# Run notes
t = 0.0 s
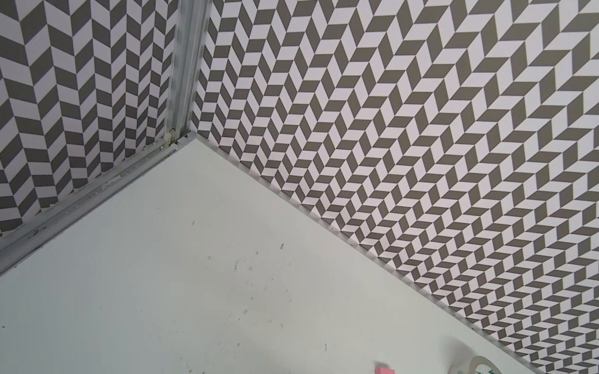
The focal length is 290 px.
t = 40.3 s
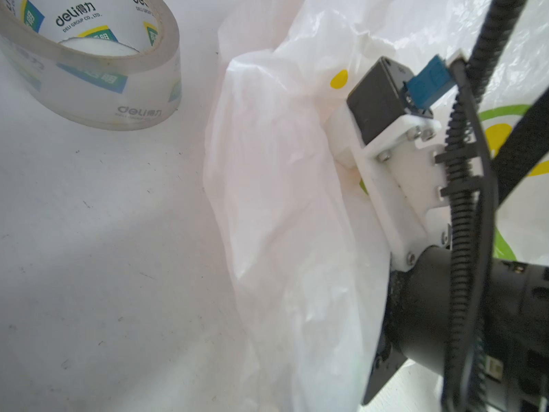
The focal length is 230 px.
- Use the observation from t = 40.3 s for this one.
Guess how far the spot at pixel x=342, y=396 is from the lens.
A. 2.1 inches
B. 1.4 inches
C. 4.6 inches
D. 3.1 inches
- D.
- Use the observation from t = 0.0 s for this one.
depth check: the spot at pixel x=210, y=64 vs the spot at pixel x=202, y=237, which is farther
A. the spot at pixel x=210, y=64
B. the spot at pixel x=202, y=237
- A.
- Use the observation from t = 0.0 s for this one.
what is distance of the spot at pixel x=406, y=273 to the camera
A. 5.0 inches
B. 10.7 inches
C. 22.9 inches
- C.
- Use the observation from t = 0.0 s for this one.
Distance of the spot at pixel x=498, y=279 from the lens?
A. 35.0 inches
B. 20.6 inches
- B.
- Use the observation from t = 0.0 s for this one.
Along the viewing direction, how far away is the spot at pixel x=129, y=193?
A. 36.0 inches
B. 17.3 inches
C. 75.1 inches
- B.
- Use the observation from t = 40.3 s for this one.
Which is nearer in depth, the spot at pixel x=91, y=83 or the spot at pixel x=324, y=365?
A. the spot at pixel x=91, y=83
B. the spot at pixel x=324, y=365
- B.
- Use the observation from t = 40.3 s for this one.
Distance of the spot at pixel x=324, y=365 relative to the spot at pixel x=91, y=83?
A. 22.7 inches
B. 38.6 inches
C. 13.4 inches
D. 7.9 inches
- D.
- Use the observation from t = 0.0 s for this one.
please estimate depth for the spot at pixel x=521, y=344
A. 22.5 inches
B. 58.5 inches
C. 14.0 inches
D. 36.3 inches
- A.
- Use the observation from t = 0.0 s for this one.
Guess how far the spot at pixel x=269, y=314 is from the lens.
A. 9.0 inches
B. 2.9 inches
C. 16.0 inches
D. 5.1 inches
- C.
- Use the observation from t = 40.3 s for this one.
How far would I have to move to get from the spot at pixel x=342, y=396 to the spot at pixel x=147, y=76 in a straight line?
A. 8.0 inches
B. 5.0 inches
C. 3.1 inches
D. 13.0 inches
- A.
